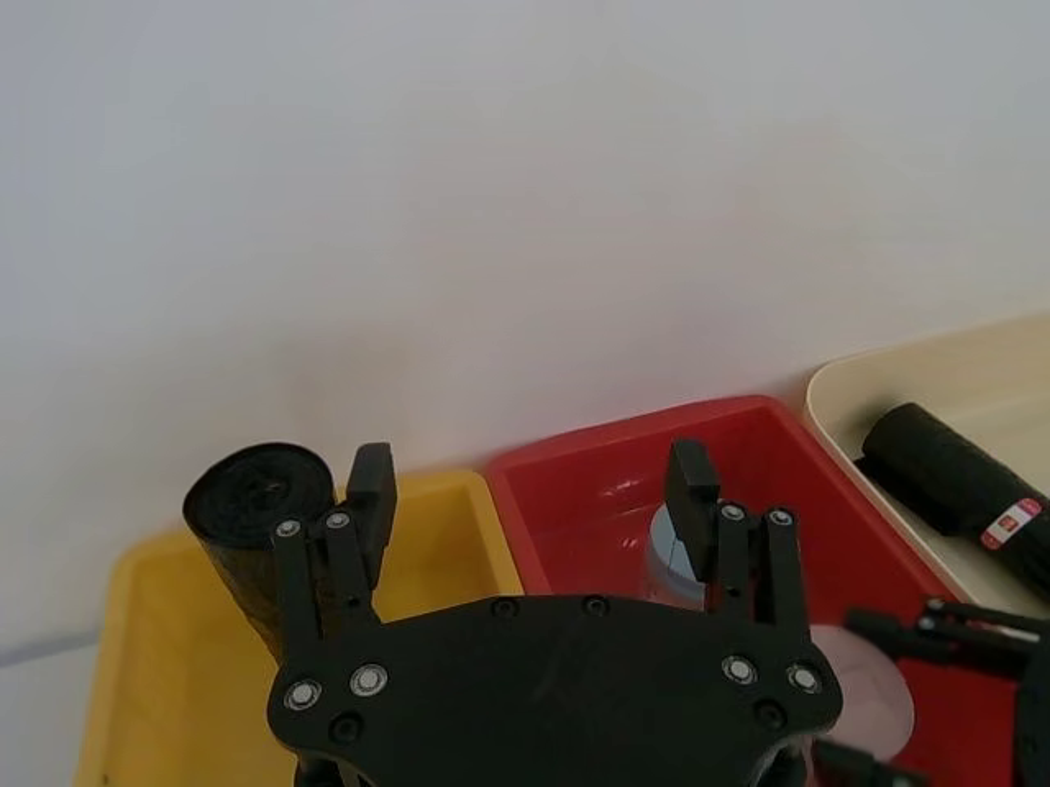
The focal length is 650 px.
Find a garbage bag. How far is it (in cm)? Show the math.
Pixel: (955, 482)
Endpoints: (945, 535), (997, 461)
Size in the image = √((997 - 945)² + (535 - 461)²) = 90 px
Physical size ≈ 5.3 cm
Distance from the camera = focal length × physical size / size in the image = 650 × 5.3 / 90 = 38.3 cm
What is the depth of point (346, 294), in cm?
27.3
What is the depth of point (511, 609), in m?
0.11
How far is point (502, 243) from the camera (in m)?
0.28
